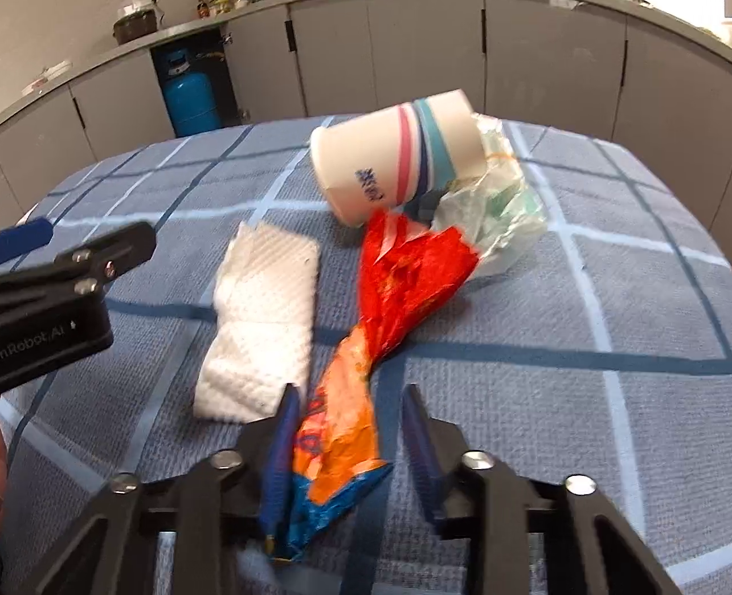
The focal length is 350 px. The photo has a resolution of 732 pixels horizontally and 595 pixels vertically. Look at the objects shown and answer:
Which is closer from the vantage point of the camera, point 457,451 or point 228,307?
point 457,451

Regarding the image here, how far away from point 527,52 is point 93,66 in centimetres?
157.4

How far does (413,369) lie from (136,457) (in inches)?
5.11

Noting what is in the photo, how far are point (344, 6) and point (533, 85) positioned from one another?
731 millimetres

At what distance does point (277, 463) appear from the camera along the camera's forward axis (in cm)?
7.8

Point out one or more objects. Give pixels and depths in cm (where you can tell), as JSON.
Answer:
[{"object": "tipped paper cup", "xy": [392, 155], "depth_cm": 17.3}, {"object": "red-orange wrapper", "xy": [404, 281], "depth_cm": 14.3}, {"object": "clear bag", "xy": [495, 206]}, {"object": "white napkin", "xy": [261, 321], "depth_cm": 14.8}]

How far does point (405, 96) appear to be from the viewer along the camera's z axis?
3.709ft

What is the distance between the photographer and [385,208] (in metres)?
0.188

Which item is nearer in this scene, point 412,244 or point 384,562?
point 384,562

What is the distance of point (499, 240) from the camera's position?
0.170 metres

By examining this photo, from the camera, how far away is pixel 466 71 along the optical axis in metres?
0.938

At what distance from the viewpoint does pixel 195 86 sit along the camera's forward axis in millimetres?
1402

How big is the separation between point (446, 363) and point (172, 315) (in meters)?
0.148

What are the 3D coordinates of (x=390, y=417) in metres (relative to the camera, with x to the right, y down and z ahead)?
(0.010, 0.047, 0.133)

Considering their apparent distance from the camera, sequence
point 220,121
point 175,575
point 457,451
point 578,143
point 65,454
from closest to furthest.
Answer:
point 175,575 → point 457,451 → point 65,454 → point 578,143 → point 220,121

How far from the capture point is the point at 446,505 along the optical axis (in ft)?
0.218

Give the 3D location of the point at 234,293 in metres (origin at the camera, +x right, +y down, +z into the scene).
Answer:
(-0.062, -0.002, 0.160)

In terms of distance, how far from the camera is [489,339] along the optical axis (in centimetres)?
15.5
